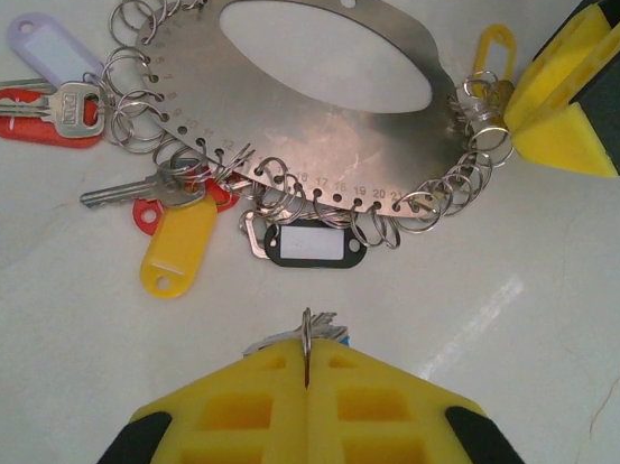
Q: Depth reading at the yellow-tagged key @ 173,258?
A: 182mm
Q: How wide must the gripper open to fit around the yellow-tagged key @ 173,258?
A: 22mm
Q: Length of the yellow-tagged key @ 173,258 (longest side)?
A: 41mm
